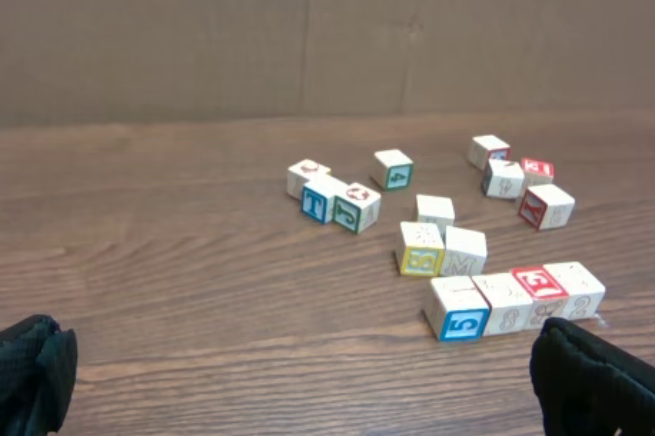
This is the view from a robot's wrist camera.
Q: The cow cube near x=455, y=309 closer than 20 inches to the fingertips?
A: Yes.
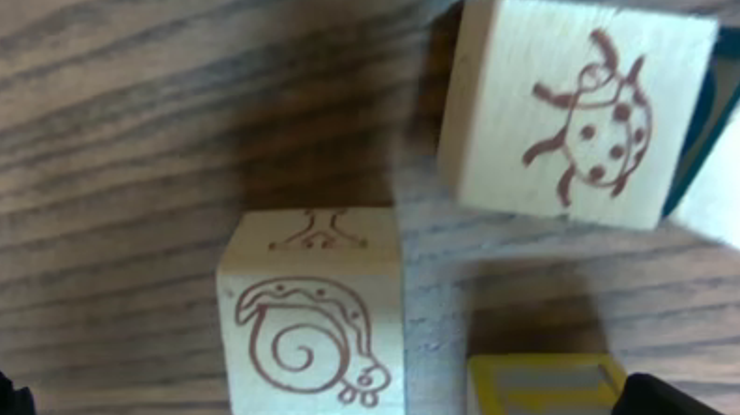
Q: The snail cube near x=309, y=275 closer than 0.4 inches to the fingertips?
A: No.
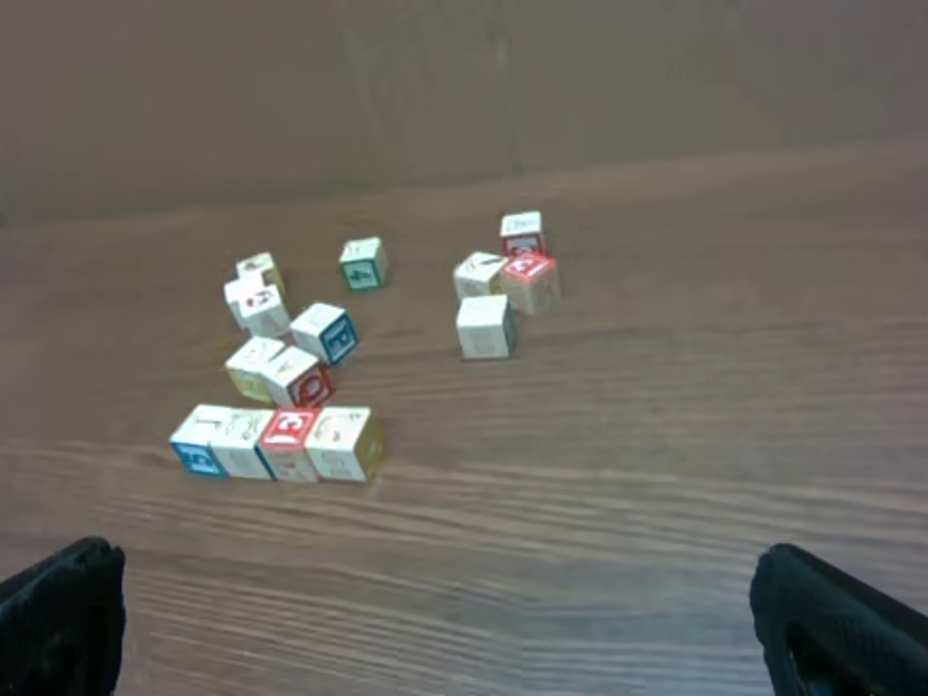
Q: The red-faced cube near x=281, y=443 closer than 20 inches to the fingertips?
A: Yes.
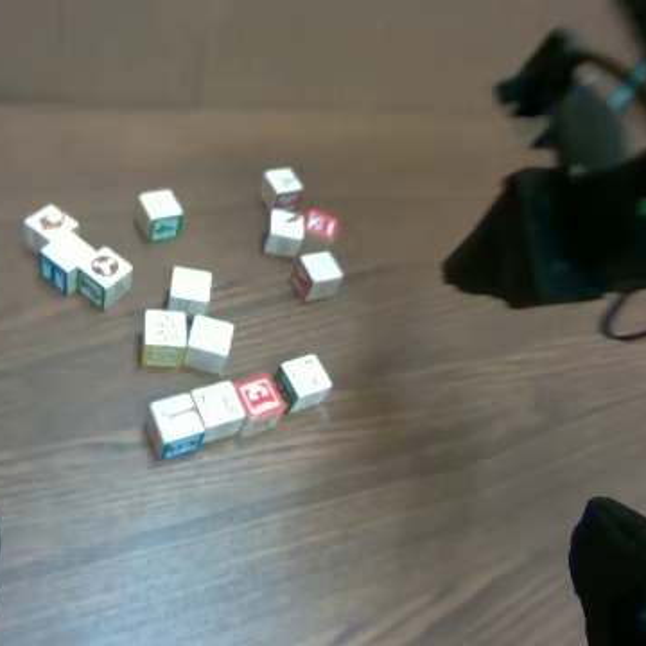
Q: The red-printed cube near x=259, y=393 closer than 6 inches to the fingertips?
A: No.
